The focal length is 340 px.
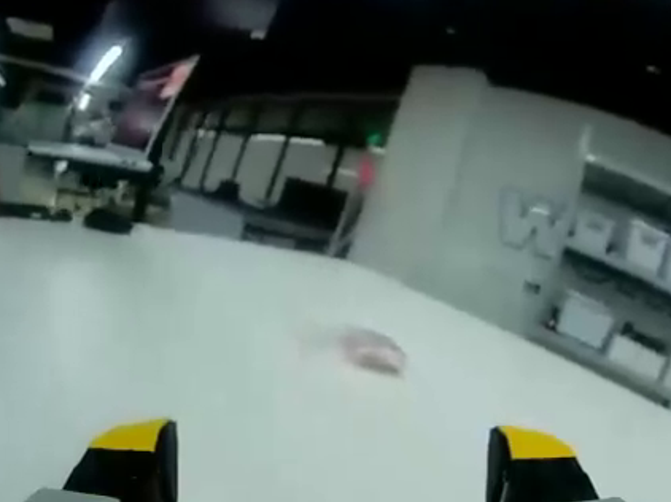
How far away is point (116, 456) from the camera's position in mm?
65

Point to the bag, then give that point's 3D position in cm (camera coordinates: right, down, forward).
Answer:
(369, 350), at (3.8, 10.8, 35.6)

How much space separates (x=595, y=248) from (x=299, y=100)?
153.36 inches

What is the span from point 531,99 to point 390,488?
3202 millimetres

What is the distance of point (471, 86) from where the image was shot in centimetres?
258.9

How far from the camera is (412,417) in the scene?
27.1 cm

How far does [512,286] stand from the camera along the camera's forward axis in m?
2.338

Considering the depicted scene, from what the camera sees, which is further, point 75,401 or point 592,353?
point 592,353

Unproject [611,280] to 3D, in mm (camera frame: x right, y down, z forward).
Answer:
(2075, 171, 1903)

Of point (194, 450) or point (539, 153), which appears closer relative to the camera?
point (194, 450)

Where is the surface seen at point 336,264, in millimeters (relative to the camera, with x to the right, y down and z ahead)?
(3, 43, 1066)

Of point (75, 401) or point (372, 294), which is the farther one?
point (372, 294)

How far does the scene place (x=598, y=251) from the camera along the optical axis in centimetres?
161.0

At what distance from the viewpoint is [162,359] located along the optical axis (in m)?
0.223

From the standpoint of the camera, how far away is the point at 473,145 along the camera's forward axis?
8.644ft

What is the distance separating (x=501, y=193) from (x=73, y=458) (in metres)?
2.861

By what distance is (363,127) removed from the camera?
12.275 ft

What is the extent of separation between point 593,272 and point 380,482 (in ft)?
8.630
